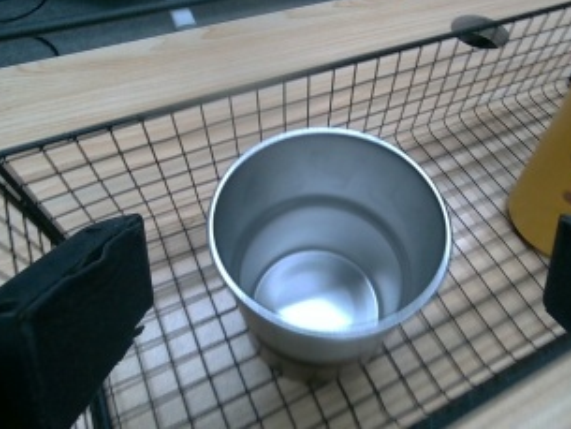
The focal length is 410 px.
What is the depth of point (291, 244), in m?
0.203
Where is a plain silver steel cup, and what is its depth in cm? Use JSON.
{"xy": [330, 246], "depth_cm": 20.6}
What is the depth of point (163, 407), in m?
0.172
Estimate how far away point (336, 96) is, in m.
0.288
